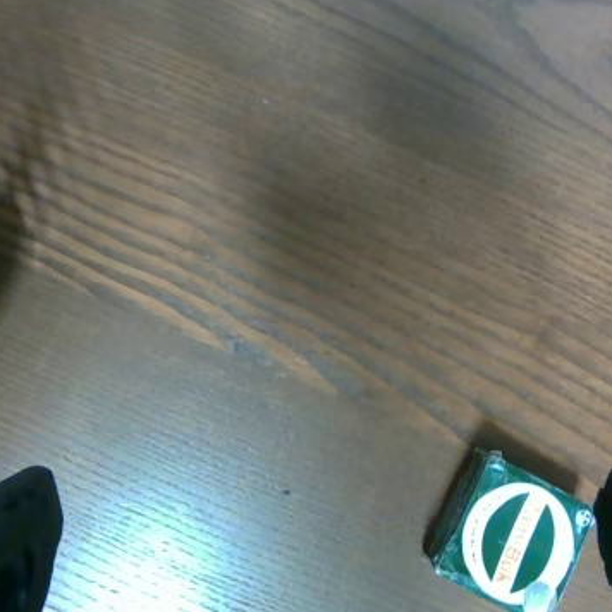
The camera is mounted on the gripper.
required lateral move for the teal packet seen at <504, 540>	Right.
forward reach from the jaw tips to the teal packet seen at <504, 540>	11.9cm.
